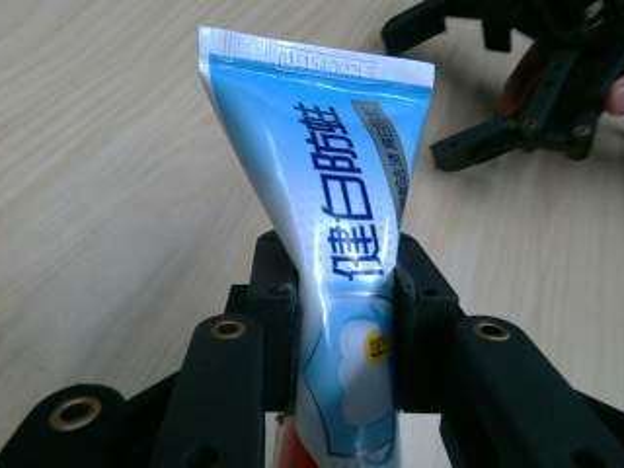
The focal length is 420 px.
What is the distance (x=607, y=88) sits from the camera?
0.662 ft

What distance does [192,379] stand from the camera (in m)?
0.06

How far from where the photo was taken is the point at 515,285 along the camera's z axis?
21.6cm

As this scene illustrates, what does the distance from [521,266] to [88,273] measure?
204 mm

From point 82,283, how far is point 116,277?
1.1cm

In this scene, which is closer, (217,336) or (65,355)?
(217,336)

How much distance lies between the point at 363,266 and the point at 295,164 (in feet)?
0.08

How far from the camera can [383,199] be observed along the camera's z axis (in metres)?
0.09

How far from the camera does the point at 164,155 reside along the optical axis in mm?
185

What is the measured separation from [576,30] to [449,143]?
3.11 inches

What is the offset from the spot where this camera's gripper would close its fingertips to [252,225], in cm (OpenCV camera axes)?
(-3.1, -1.1, 6.9)

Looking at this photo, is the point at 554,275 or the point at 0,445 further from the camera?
the point at 554,275

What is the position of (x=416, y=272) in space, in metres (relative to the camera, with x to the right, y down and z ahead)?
(0.021, 0.008, 0.085)

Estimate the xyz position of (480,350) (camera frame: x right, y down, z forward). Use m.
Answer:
(0.027, 0.018, 0.068)

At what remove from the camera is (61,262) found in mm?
147

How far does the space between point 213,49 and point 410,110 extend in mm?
45

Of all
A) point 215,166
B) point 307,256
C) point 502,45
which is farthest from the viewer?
point 502,45

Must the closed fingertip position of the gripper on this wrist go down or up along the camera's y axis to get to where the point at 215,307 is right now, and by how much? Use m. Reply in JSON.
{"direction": "down", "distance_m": 0.020}

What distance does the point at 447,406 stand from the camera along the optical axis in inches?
3.09

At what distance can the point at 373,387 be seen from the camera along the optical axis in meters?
0.08

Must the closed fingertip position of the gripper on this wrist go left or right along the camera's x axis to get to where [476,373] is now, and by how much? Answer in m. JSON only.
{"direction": "right", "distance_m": 0.019}

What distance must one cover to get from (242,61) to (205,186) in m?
0.10

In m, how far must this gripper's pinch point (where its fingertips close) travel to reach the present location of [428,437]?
0.09

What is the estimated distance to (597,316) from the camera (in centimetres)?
22.5

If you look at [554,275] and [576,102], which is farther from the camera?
[554,275]

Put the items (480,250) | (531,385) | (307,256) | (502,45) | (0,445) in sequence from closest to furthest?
(531,385) → (307,256) → (0,445) → (480,250) → (502,45)

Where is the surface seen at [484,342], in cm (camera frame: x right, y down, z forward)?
(2.8, 1.8, 7.0)
